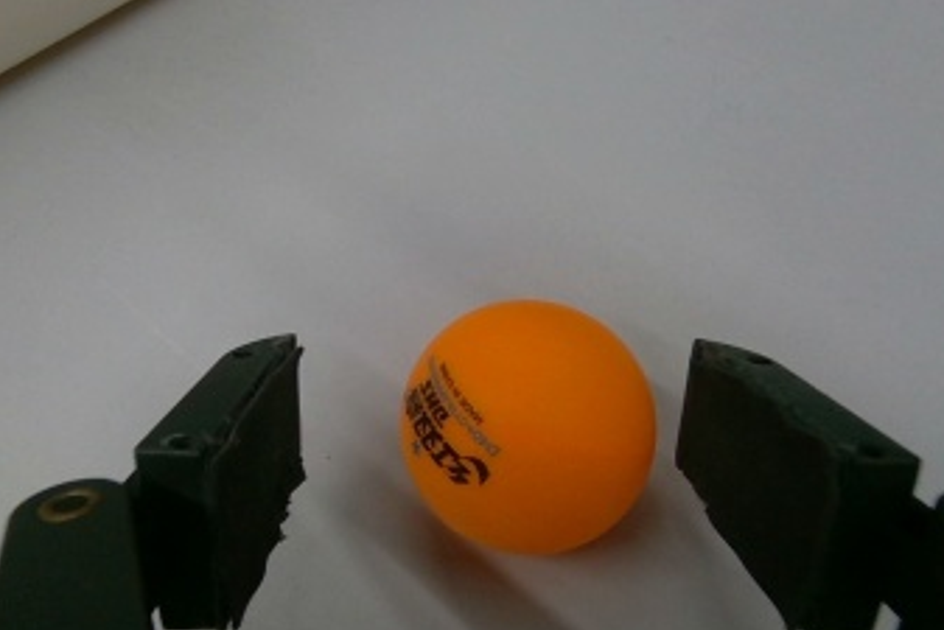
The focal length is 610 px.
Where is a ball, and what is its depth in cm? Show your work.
Pixel: (528, 404)
Edges: (401, 427), (654, 427)
Apparent size = 654 - 401 = 253 px
Physical size ≈ 3.7 cm
Distance from the camera = focal length * physical size / apparent size = 610 * 3.7 / 253 = 8.9 cm
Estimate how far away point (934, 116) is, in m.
0.151
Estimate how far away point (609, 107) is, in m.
0.163
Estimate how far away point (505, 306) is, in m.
0.096
